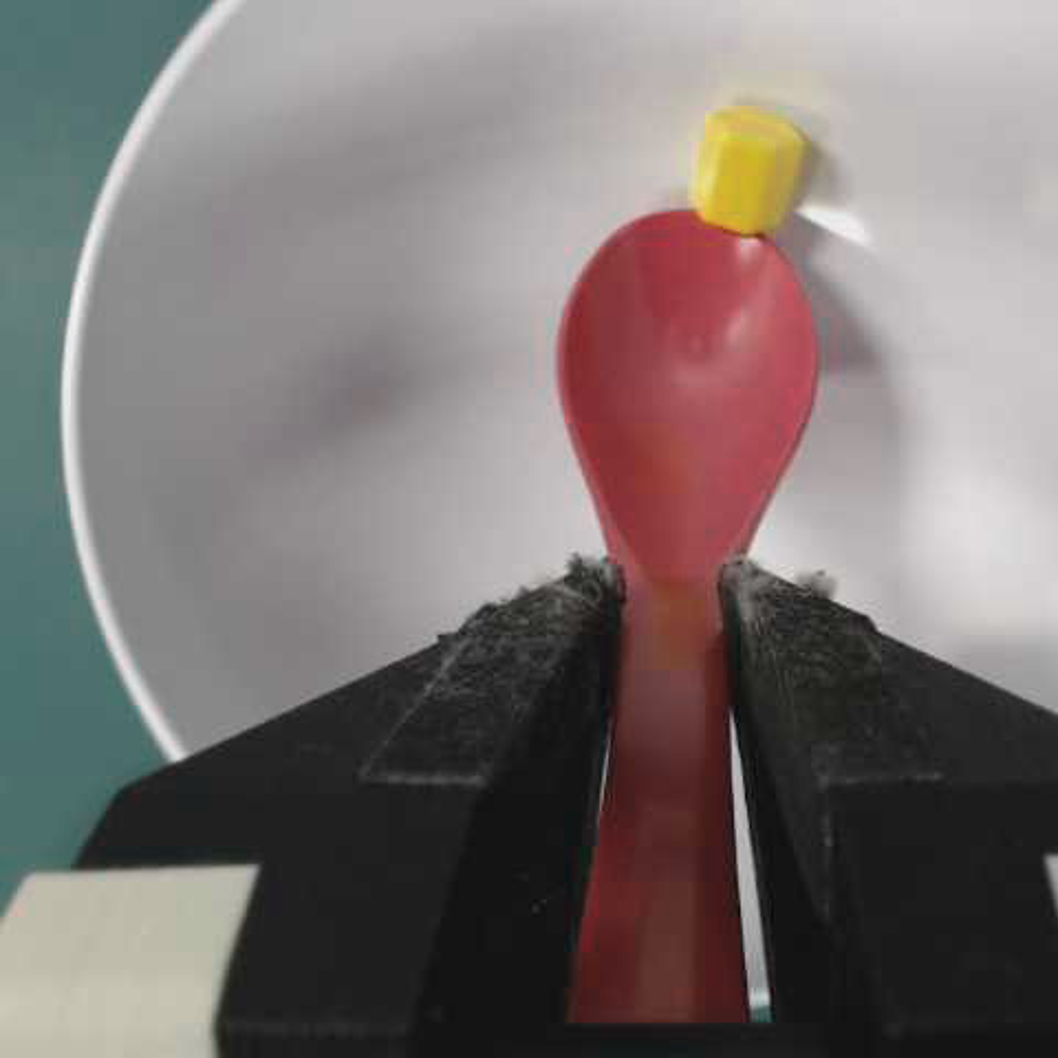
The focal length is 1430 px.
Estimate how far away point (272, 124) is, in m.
0.20
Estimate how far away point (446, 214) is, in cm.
22.6
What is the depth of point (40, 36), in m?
0.26
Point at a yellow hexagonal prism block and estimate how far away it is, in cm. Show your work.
Location: (750, 168)
Edges: (729, 232), (769, 111)
Size in the image = √((769 - 729)² + (232 - 111)²) = 127 px
True size ≈ 2.0 cm
Depth = focal length × true size / size in the image = 1430 × 2.0 / 127 = 22.5 cm
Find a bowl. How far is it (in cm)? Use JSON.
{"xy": [287, 331], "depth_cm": 21.4}
